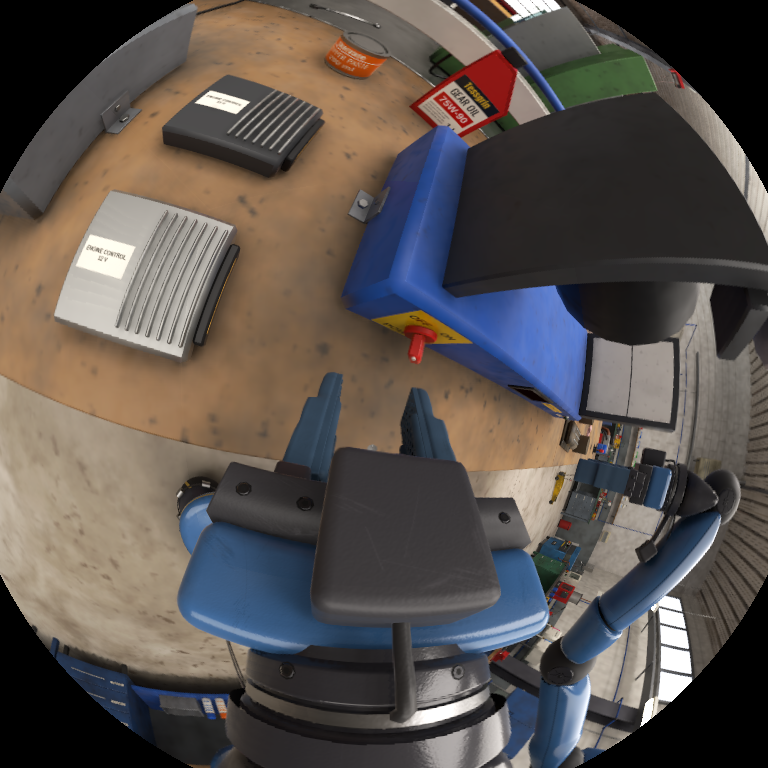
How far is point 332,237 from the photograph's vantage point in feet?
0.72

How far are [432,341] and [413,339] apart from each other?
0.98 inches

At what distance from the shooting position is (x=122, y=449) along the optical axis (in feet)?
2.12

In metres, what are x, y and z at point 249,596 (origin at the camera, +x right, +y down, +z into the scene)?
(-0.028, 0.044, 0.035)

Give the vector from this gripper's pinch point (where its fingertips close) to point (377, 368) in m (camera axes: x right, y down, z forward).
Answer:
(0.000, -0.026, 0.107)

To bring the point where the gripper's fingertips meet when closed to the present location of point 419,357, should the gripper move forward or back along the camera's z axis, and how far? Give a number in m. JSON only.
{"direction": "forward", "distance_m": 0.061}

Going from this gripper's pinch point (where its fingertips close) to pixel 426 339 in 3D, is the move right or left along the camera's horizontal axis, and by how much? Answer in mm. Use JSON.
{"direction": "right", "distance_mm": 46}

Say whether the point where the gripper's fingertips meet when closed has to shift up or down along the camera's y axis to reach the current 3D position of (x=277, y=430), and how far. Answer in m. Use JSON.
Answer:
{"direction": "down", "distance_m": 0.031}

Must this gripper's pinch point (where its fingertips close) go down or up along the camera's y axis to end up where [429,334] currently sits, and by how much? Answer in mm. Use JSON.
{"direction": "up", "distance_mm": 53}

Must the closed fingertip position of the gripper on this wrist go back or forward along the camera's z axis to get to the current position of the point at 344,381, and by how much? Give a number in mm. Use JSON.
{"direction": "forward", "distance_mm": 87}

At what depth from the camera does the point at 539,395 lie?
362mm

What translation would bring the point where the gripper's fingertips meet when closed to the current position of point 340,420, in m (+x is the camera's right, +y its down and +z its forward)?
(-0.036, 0.026, 0.088)

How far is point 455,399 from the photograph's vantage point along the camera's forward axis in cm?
34.4

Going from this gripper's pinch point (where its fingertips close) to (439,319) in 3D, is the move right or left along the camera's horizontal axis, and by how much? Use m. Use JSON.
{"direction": "right", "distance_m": 0.050}

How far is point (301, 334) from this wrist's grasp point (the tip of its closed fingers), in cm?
10.2

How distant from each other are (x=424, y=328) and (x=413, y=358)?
0.03 m

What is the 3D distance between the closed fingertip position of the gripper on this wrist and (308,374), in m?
0.09

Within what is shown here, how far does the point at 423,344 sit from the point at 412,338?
0.46 inches

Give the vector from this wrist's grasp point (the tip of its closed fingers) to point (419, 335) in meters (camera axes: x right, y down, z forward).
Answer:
(0.037, -0.051, 0.059)

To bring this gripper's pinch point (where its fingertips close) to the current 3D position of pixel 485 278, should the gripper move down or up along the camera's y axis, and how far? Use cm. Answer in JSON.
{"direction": "up", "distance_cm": 7.8}
